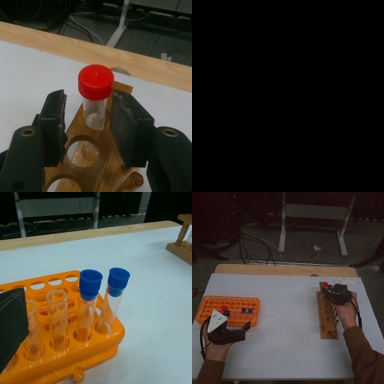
- nearest pick (the red-capped tube at (95,97), the spot at pixel (54,16)): the red-capped tube at (95,97)
- the spot at pixel (137,82) depth (from camera): 29.2 centimetres
- lens-to-spot at pixel (72,78) distance: 28.3 centimetres
- the spot at pixel (166,130) depth value: 7.6 centimetres
- depth diff the spot at pixel (14,105) - the spot at pixel (94,91): 15.4 centimetres
- the spot at pixel (189,154) z-depth: 6.2 centimetres
